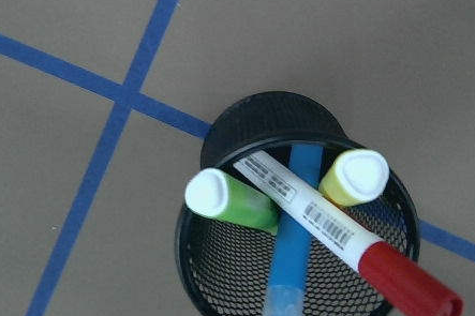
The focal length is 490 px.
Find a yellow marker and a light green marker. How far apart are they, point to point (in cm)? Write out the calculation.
Yellow marker: at (356, 179), depth ≈ 15.8 cm
Light green marker: at (218, 197), depth ≈ 16.3 cm
Gap in the image plane ≈ 4.5 cm
Depth gap = 16.3 - 15.8 = 0.5 cm
Total distance = √(gap in the image plane² + depth gap²) = √(4.5² + 0.5²) = 4.5 cm
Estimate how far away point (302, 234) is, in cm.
18.6
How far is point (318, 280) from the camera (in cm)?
23.1
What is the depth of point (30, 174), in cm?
27.3
